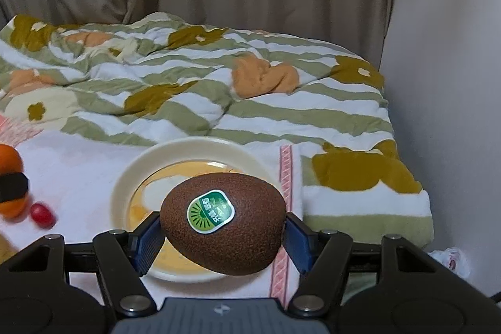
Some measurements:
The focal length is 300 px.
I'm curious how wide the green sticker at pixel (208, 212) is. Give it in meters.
Approx. 0.019 meters
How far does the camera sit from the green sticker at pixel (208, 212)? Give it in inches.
Approx. 4.5 inches
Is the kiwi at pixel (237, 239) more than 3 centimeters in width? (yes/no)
Yes
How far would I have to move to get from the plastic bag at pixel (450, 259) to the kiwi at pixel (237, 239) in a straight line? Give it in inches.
Approx. 27.9 inches
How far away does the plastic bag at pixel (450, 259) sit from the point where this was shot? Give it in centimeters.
Approx. 50.4 centimeters
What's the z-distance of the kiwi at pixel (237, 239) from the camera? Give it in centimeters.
Approx. 11.1 centimeters
